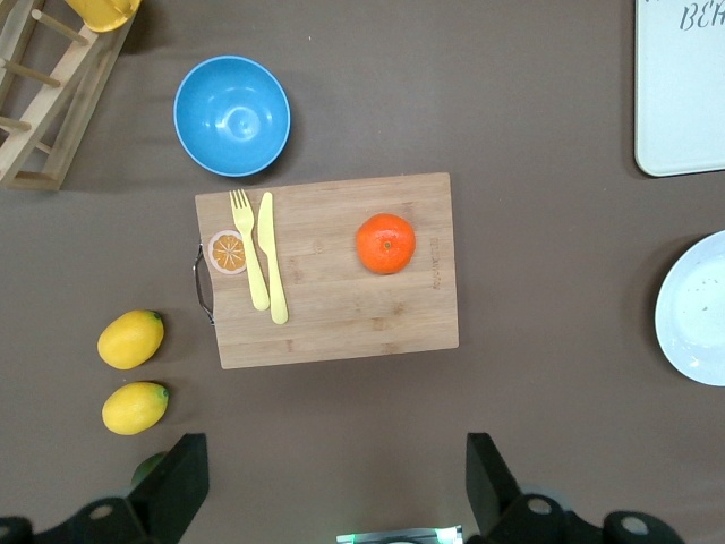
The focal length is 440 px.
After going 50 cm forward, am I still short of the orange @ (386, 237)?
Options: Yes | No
No
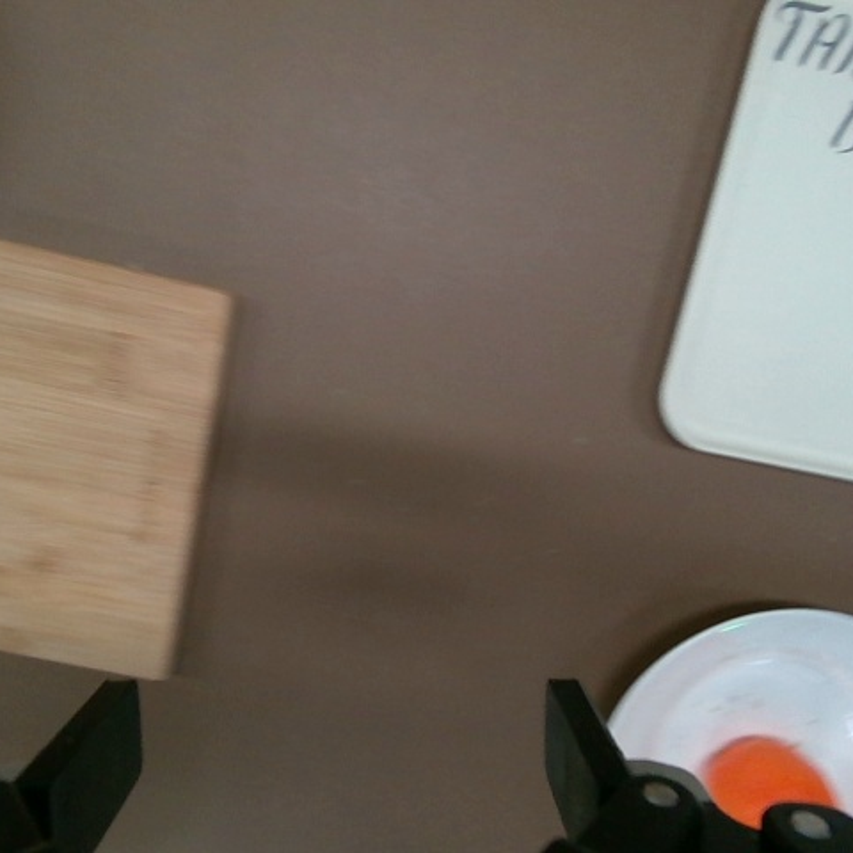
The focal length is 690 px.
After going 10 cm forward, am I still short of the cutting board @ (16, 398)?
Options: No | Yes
Yes
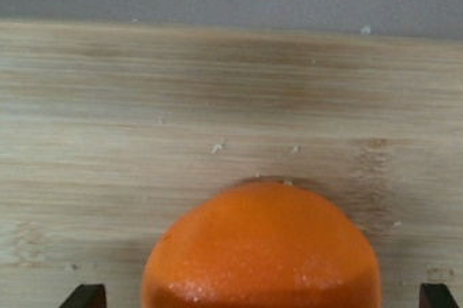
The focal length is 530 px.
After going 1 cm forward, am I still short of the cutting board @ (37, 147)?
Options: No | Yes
Yes
